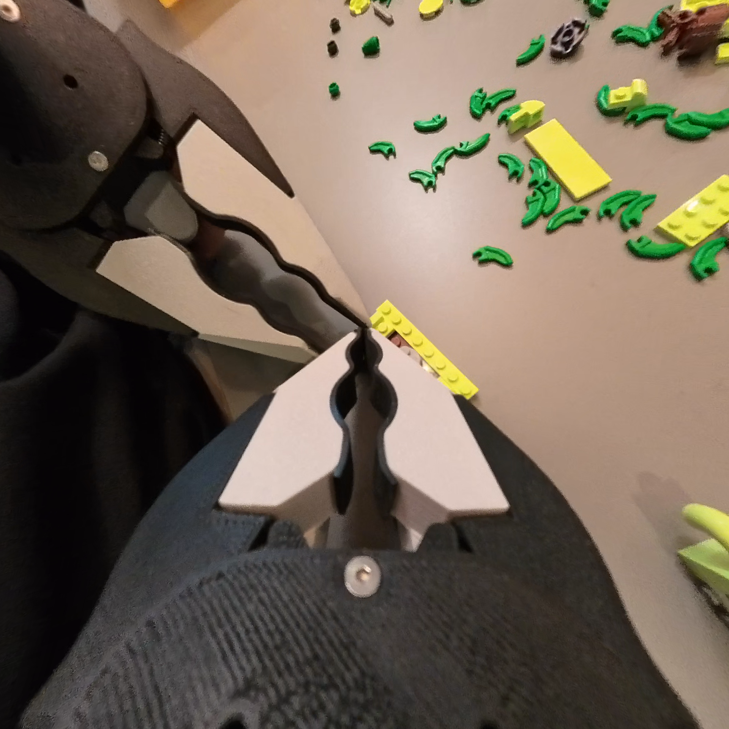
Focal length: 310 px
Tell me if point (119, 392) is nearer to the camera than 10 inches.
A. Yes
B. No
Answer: A
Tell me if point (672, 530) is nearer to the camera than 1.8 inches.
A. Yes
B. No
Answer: B
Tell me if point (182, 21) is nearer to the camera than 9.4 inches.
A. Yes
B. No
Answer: B
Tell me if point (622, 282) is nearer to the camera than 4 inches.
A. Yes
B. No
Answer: B
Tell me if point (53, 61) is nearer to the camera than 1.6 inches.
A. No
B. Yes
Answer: A
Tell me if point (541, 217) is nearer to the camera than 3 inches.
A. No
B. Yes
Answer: A
